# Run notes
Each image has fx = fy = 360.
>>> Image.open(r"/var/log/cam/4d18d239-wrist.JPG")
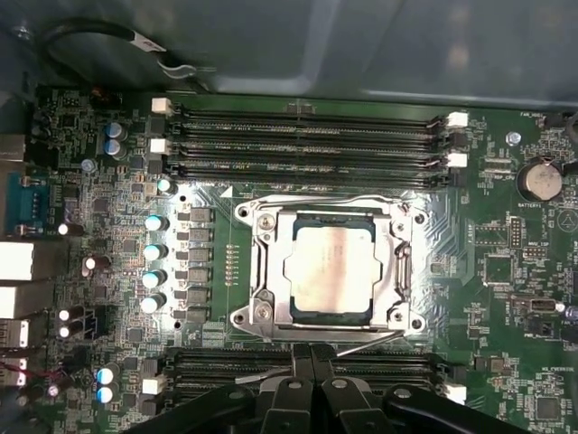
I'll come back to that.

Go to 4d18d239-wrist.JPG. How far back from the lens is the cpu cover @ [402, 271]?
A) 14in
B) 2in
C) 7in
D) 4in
C

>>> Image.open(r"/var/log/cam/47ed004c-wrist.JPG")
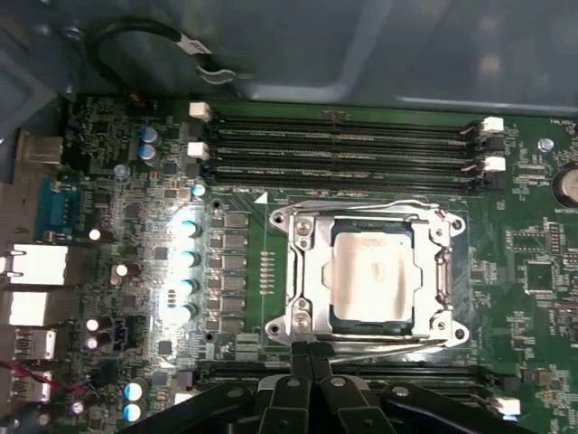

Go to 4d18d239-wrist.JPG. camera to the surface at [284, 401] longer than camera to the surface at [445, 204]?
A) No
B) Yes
A

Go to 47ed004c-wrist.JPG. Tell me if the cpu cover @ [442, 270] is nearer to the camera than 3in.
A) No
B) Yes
A

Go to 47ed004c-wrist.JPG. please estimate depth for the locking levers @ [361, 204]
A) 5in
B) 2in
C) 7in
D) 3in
C

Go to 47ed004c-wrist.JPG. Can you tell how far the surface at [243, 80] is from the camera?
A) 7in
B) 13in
A

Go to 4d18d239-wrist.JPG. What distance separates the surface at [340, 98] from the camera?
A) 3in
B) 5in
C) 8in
C

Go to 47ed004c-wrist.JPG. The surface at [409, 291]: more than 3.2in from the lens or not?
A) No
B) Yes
B

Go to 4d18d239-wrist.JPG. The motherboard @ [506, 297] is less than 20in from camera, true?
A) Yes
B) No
A

